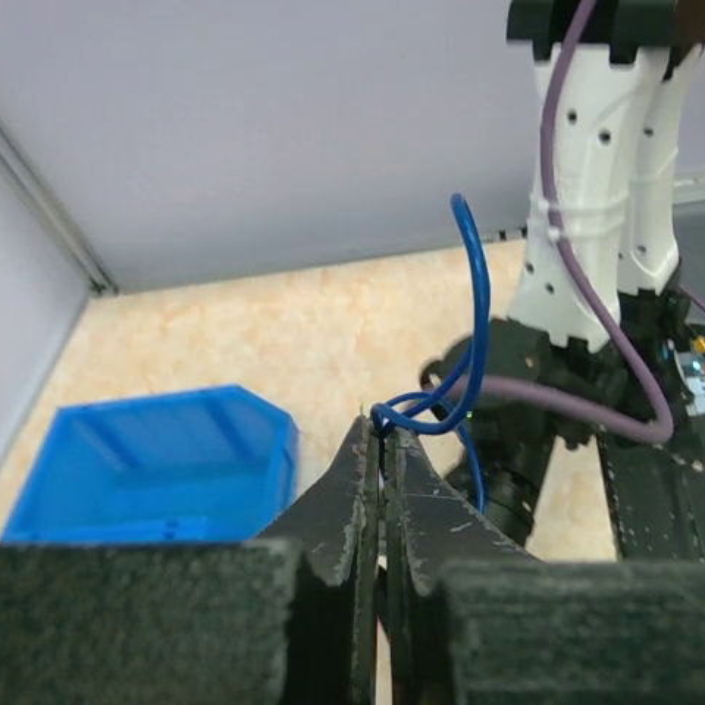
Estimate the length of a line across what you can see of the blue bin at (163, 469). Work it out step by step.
True size ≈ 25.2 cm
Edge pixels: (35, 466), (296, 463)
Size in pixels = √((296 - 35)² + (466 - 463)²) = 261 px
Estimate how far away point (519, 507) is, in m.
0.376
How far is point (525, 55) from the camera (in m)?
0.734
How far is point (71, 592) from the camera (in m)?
0.033
